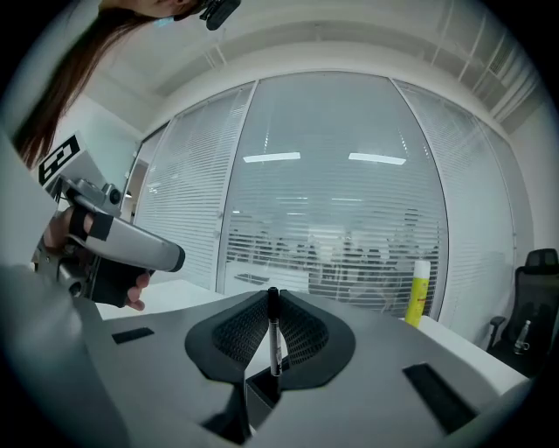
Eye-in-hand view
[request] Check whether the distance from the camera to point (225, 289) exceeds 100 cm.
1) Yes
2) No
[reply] 2
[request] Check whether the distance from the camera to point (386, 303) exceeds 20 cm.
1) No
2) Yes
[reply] 2
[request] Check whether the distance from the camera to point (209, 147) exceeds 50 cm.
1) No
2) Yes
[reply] 2
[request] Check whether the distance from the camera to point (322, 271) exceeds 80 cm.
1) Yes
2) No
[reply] 2
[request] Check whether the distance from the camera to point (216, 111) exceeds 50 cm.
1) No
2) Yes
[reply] 2
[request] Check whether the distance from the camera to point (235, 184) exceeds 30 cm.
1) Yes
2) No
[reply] 1
